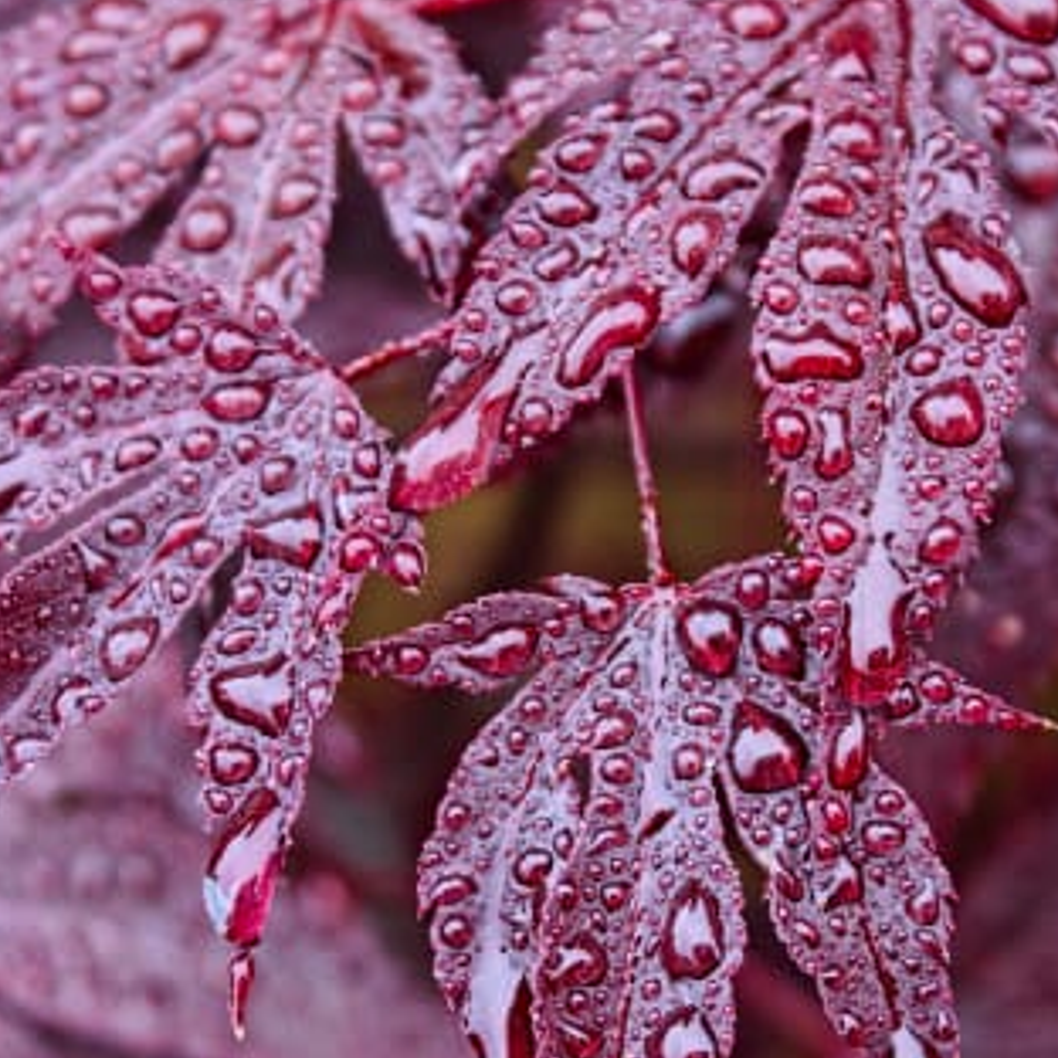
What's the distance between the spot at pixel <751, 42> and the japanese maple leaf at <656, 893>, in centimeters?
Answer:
roughly 5.1 cm
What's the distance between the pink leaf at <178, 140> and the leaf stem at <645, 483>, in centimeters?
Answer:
roughly 3.5 cm
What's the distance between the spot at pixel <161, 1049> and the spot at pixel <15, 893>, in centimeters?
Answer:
roughly 1.4 cm
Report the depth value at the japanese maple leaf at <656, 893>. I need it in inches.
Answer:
Maybe 7.9 in.
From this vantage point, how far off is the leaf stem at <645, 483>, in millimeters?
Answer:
The camera is 211 mm from the leaf stem at <645, 483>.
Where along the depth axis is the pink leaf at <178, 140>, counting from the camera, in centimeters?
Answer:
Somewhere near 21.1 cm.
